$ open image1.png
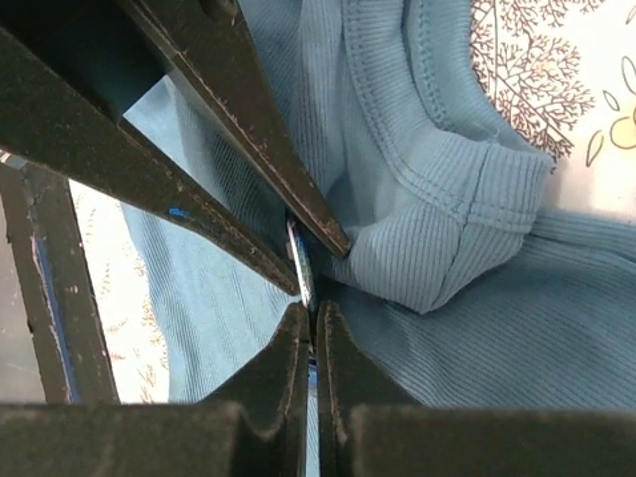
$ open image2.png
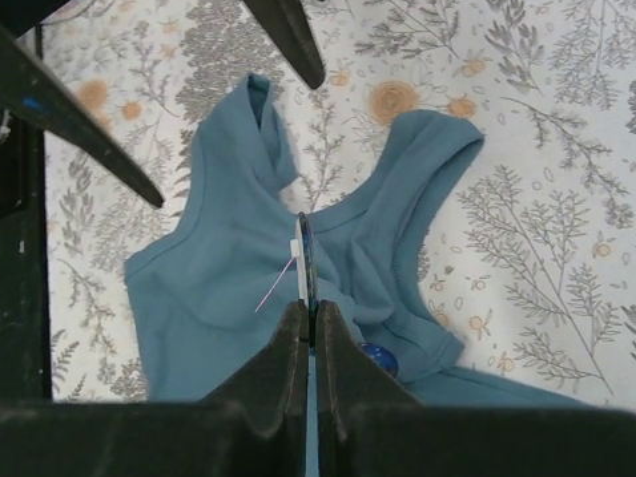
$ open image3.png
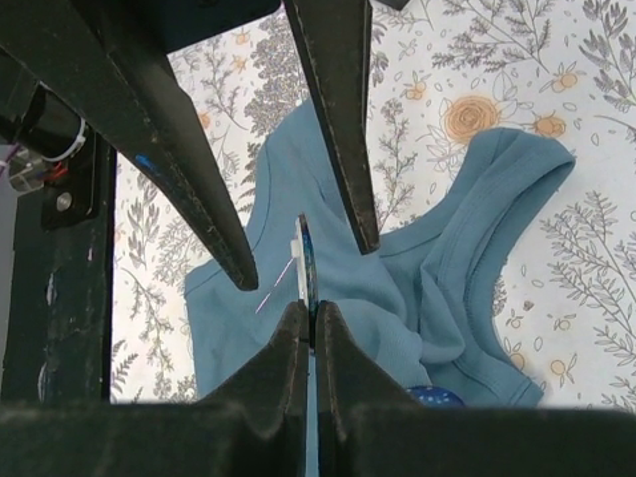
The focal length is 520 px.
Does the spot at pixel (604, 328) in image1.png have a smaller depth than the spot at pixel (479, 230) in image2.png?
Yes
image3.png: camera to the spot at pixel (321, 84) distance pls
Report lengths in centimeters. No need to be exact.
12 centimeters
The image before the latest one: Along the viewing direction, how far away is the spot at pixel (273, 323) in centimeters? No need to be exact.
38 centimeters
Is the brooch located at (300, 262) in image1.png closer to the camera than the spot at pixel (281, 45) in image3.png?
Yes
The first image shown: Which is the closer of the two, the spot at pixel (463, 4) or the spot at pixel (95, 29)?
The spot at pixel (95, 29)
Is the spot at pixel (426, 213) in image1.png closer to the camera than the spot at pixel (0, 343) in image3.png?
Yes
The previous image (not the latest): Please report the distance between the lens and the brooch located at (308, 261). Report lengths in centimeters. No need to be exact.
15 centimeters
